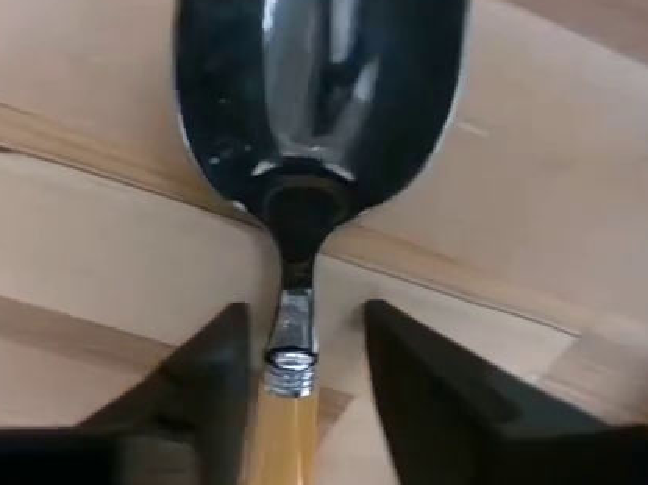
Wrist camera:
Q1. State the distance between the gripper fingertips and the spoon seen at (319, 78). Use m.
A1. 0.052

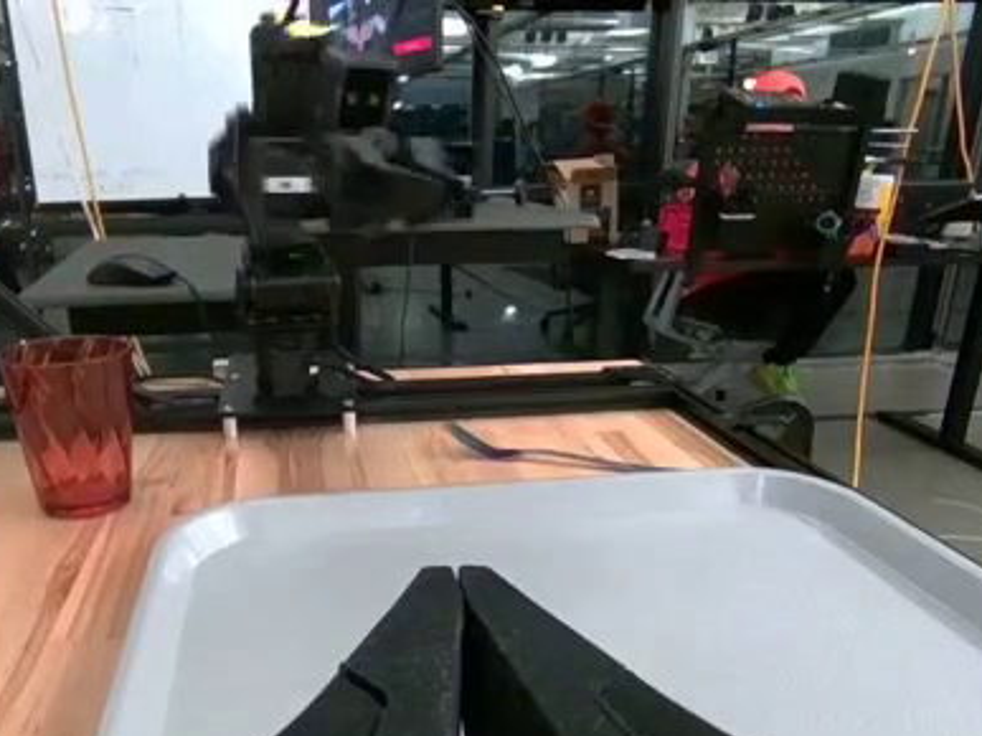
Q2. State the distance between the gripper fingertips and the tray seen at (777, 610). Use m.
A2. 0.401

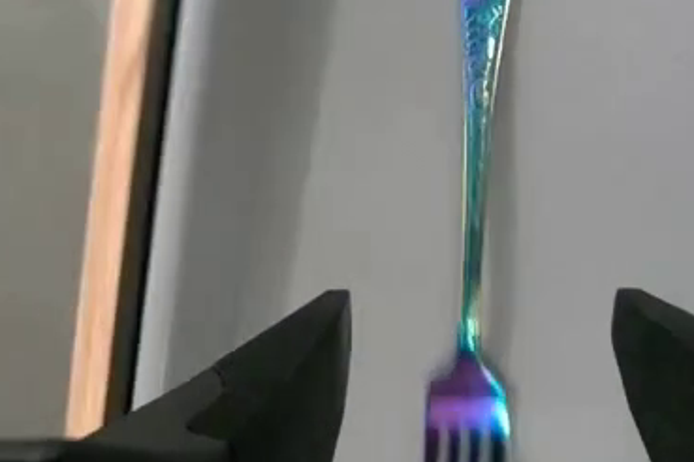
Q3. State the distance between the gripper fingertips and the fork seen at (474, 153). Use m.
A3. 0.052

